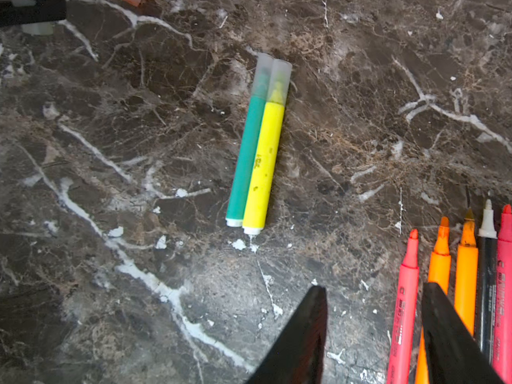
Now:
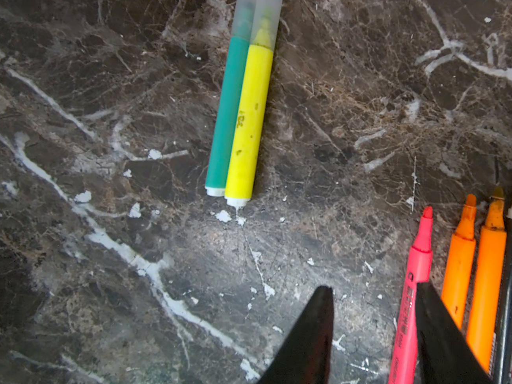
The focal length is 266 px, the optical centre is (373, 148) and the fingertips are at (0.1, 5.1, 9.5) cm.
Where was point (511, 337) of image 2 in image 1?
[487, 340]
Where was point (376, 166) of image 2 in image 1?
[369, 197]
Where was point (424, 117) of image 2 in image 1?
[406, 155]
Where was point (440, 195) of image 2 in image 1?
[423, 219]
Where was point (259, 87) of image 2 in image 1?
[273, 135]
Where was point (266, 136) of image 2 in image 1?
[277, 174]
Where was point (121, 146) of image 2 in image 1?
[153, 186]
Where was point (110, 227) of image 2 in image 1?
[138, 258]
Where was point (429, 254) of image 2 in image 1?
[416, 270]
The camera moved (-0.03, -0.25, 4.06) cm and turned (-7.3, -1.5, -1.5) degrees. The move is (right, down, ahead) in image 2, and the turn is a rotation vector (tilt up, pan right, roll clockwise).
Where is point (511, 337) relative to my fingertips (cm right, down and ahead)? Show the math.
Match in image 1: (487, 340)
Lens distortion: small
Without the rotation = (487, 340) rotated by (7.3, 1.5, 1.5) degrees = (482, 297)
Disparity in y = 297 − 337 = -40 px
Pixels from centre = 297 − 148 = 149 px
Depth = (focal length × move down − pixels from centre × move ahead) ÷ disparity = (266 × (-0.25) − 149 × 4.06) ÷ (-40) = (-66.5 − 604.94) ÷ (-40) = -671.44 ÷ (-40) = 16.8 cm
Right of the camera ≈ 8.8 cm
Down from the camera ≈ 11.2 cm
From the fingertips = (right, down, depth) − fingertips = (8.8, 11.2, 16.8) − (0.1, 5.1, 9.5) = (8.7, 6.1, 7.3) cm
Between the fingers? no
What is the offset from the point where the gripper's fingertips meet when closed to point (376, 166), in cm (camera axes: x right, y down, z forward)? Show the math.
Match in image 1: (369, 197)
Lens distortion: small
Without the rotation = (369, 197) rotated by (7.3, 1.5, 1.5) degrees = (375, 163)
Disparity in y = 163 − 166 = -3 px, too small to triangulate
Depth by eye ≈ 18.2 cm
Right of the camera = (x − centre x) × depth ÷ focal length = (376 − 373) × 18.2 ÷ 266 = 0.2 cm
Down from the camera = (y − centre y) × depth ÷ focal length = (166 − 148) × 18.2 ÷ 266 = 1.2 cm
From the fingertips = (right, down, depth) − fingertips = (0.2, 1.2, 18.2) − (0.1, 5.1, 9.5) = (0.1, -3.9, 8.7) cm
Between the fingers? no
